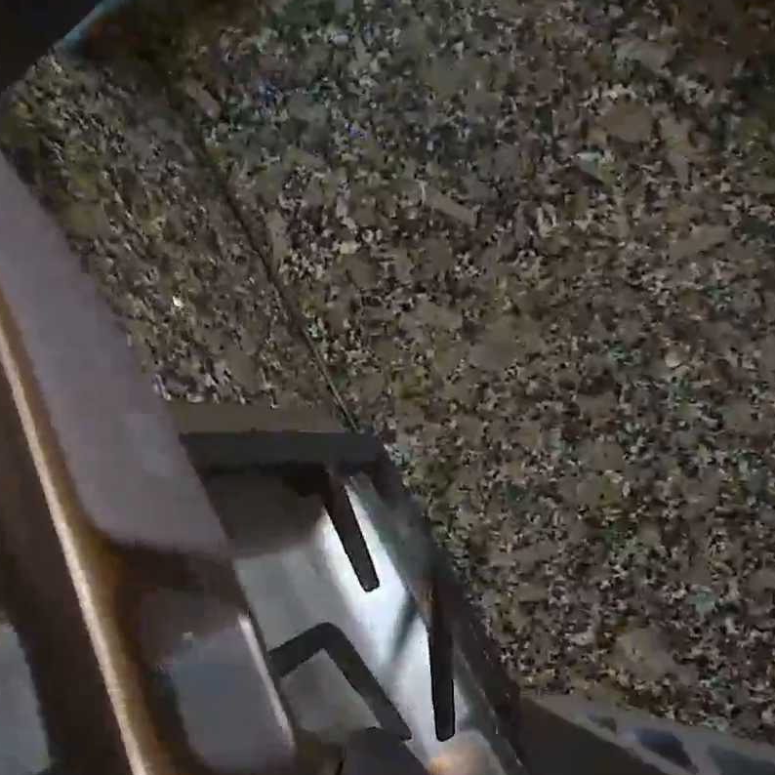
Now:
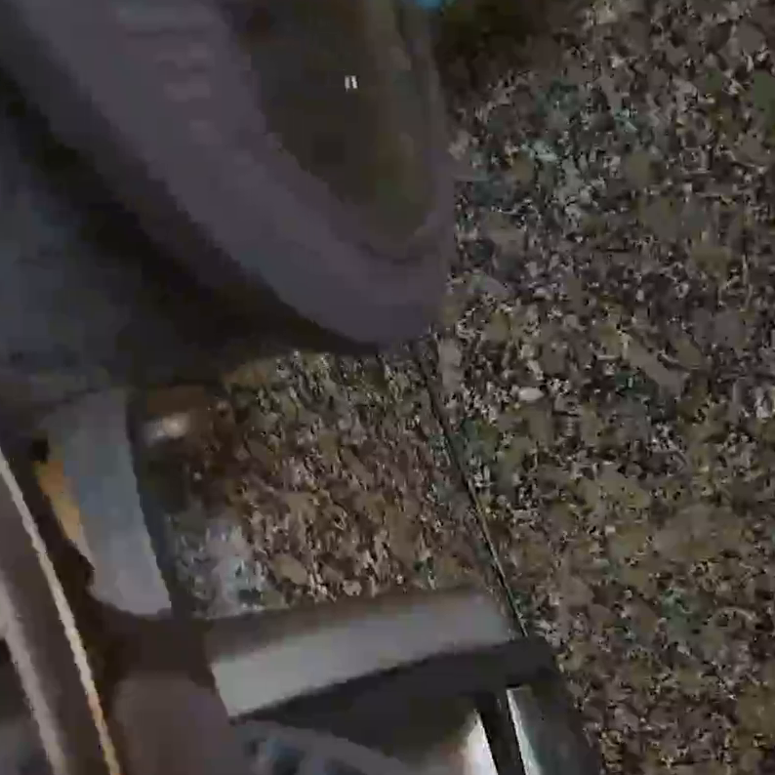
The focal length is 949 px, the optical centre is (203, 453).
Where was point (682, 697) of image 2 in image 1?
[511, 488]
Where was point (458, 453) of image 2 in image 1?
[293, 309]
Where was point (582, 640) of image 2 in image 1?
[420, 455]
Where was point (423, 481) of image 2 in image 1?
[260, 329]
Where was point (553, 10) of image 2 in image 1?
out of view
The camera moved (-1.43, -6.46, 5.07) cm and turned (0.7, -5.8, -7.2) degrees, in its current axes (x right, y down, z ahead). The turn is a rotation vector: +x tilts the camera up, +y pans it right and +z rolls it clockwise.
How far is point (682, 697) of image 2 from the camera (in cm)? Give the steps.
Same point in image 1: (511, 488)
Lens distortion: too large to triangulate
Depth: about 41.5 cm
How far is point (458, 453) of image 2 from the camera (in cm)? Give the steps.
Same point in image 1: (293, 309)
Lens distortion: small
Without the rotation = (293, 309) rotated by (-0.7, 5.8, 7.2) degrees = (408, 337)
Shift in y = 337 - 453 = -116 px
Pixels from centre = 337 - 453 = -116 px
Depth = (focal length * move down - pixels from centre * move ahead) / shift = (949 * (-6.46) - (-116) * 5.07) / (-116) = (-6130.54 - (-588.12)) / (-116) = -5542.42 / (-116) = 47.8 cm
